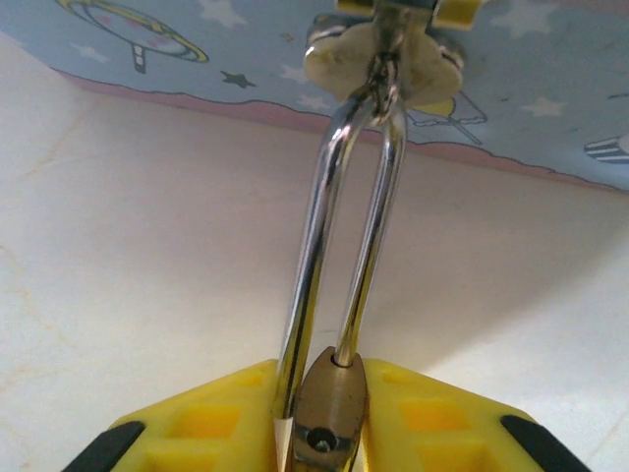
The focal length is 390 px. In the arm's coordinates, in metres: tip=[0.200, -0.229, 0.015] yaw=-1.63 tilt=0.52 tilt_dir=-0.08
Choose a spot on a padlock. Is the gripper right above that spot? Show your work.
Padlock: at (330, 418)
Where the gripper would land: (321, 379)
Gap right in the picture: about 0.001 m
Gap up in the picture: about -0.003 m
Picture right, in the arm's axes = (cos(yaw), sin(yaw)) = (cos(-1.63), sin(-1.63)) = (-0.059, -0.998)
Picture up, in the arm's axes = (-sin(yaw), cos(yaw)) = (0.998, -0.059)
Move = gap right * picture right + gap up * picture up = 0.001 * (-0.059, -0.998) + (-0.003) * (0.998, -0.059) = (-0.003, -0.001) m
Goal = tip + move = (0.200, -0.229) + (-0.003, -0.001) = (0.197, -0.230) m
Length of the move = sqrt((-0.003)^2 + (-0.001)^2) = 0.003 m
Lined up (within 0.02 m)? 0.003 < 0.02, so yes
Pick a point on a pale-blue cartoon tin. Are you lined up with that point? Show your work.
Pale-blue cartoon tin: at (197, 39)
Where the gripper would land: (321, 379)
Gap right in the picture: about -0.020 m
Gap up in the picture: about 0.064 m
Picture right, in the arm's axes = (cos(yaw), sin(yaw)) = (cos(-1.63), sin(-1.63)) = (-0.059, -0.998)
Picture up, in the arm's axes = (-sin(yaw), cos(yaw)) = (0.998, -0.059)
Move = gap right * picture right + gap up * picture up = -0.020 * (-0.059, -0.998) + 0.064 * (0.998, -0.059) = (0.065, 0.016) m
Goal = tip + move = (0.200, -0.229) + (0.065, 0.016) = (0.265, -0.213) m
Length of the move = sqrt(0.065^2 + 0.016^2) = 0.067 m
Lined up (within 0.02 m)? 0.067 >= 0.02, so no
